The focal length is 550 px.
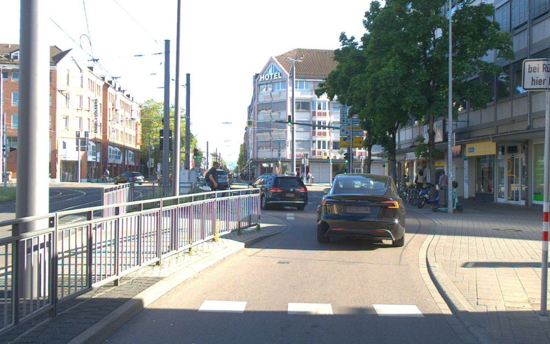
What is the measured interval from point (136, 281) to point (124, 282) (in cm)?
17

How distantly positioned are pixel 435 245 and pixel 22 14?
29.6 feet

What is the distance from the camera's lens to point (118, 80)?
26.0 m

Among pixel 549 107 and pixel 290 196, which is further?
pixel 549 107

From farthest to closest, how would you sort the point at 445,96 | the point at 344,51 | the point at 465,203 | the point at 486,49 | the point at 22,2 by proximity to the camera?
the point at 344,51 → the point at 465,203 → the point at 486,49 → the point at 445,96 → the point at 22,2

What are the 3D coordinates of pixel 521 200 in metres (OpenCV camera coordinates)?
(12.08, 1.35, 26.97)

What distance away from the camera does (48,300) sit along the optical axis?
5168 millimetres

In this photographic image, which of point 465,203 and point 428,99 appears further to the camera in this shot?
point 465,203

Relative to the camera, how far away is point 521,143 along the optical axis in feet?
88.4

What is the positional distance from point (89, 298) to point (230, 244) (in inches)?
184

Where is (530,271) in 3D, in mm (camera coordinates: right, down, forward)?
(3995, 1483, 8609)

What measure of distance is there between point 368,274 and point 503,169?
77.7ft

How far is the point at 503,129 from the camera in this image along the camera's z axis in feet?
94.8

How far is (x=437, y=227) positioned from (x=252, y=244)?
6767 millimetres

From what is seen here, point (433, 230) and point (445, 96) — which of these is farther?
point (445, 96)

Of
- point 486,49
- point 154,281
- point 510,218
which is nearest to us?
point 154,281

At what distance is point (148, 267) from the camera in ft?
25.7

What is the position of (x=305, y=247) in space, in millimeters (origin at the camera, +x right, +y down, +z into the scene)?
(610, 1456, 11161)

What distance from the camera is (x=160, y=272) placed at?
7.72m

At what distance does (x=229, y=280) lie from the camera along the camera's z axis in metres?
7.84

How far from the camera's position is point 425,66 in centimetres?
2602

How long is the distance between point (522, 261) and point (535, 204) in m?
17.5

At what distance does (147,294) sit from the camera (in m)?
6.39
